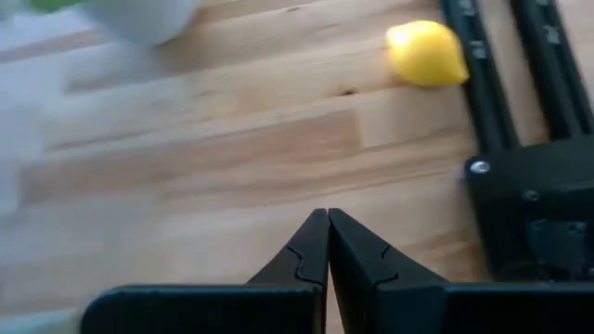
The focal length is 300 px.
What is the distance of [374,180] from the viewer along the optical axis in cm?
23.8

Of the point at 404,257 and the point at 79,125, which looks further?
the point at 79,125

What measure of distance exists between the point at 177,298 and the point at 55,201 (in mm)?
292

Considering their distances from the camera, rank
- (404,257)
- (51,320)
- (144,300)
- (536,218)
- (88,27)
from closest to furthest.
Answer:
(144,300)
(404,257)
(536,218)
(51,320)
(88,27)

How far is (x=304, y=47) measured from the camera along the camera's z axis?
0.257m

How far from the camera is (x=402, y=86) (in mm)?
247

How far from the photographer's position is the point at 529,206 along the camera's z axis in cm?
20.1

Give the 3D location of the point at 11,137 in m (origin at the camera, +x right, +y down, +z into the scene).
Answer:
(-0.257, -0.026, 0.262)

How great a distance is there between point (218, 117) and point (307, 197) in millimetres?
101

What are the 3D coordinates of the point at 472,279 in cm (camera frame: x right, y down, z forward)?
(12.7, 8.4, 22.3)

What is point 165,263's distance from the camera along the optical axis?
9.34 inches

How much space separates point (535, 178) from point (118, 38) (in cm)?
33.8

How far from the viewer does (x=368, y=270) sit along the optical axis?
63 millimetres

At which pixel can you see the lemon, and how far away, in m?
(427,53), 0.217 m

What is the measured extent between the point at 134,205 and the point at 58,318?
0.345 feet

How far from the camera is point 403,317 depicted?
1.82 inches

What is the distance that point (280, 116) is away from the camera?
0.250 metres

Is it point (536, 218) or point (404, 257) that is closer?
point (404, 257)
